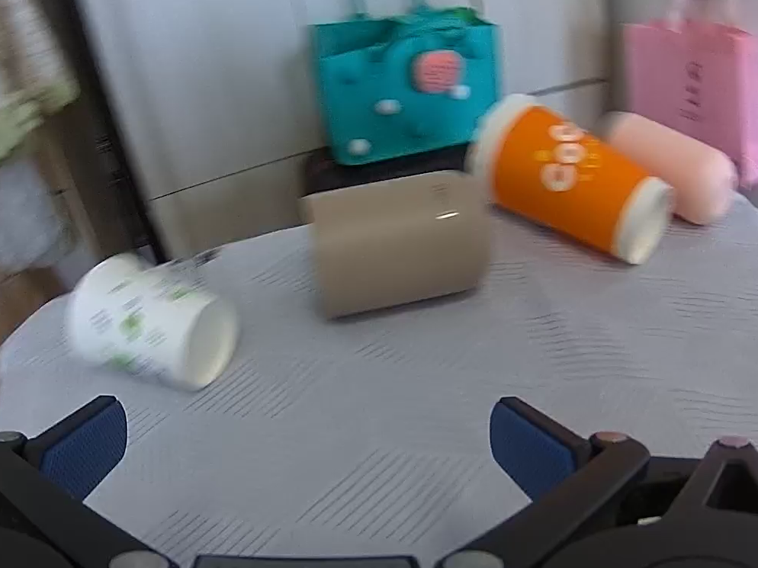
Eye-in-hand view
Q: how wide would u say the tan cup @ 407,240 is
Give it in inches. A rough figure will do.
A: The physical width of the tan cup @ 407,240 comes out to 3 inches.
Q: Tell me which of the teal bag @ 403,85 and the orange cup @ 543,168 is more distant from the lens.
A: Given the teal bag @ 403,85 and the orange cup @ 543,168, the farther one from the lens is the teal bag.
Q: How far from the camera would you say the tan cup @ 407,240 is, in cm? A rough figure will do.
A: The tan cup @ 407,240 appears at a camera distance of 32 centimetres.
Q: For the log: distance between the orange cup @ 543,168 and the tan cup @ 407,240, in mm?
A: In the real scene, the orange cup @ 543,168 and the tan cup @ 407,240 are separated by 126 millimetres, point to point.
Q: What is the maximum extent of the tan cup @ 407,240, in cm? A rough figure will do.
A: From one end to the other, the tan cup @ 407,240 is roughly 11 centimetres.
